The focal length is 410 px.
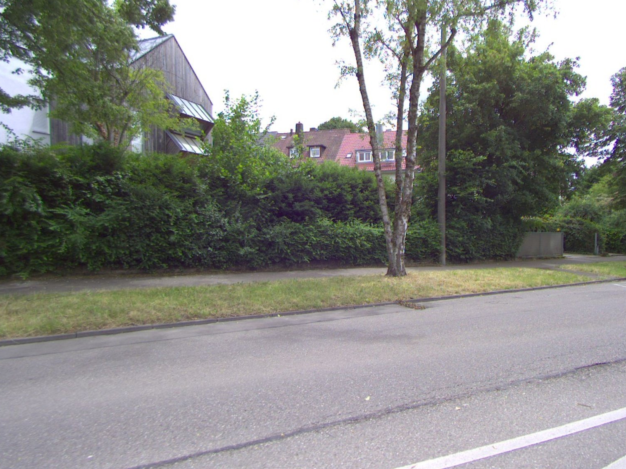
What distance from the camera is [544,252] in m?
21.1

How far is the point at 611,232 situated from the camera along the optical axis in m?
27.2

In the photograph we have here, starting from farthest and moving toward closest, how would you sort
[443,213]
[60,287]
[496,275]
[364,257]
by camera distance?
1. [443,213]
2. [364,257]
3. [496,275]
4. [60,287]

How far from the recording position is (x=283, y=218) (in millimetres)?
12943

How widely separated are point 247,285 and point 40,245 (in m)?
4.93

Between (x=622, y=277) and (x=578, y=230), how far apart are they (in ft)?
41.4

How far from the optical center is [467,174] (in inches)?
655

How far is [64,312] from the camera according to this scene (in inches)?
258

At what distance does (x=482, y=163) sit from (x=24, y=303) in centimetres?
1558

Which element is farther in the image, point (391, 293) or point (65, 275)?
point (65, 275)

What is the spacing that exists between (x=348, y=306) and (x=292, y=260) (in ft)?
16.9

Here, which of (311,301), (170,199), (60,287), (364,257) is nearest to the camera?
(311,301)

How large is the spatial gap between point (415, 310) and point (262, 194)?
622 centimetres

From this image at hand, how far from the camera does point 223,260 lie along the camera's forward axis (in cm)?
1199

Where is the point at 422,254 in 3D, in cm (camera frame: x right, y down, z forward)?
(439, 78, 1611)

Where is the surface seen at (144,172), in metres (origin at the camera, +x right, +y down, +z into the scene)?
(-4.55, -1.62, 11.13)

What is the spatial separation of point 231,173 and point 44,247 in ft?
16.7

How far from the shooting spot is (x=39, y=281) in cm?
947

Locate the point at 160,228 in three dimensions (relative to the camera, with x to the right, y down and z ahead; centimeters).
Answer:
(-397, -15, 1073)

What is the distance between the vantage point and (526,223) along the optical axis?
21.0 metres

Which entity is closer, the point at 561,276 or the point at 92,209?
the point at 92,209

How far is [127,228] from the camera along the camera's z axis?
33.9 feet

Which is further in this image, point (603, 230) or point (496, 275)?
point (603, 230)
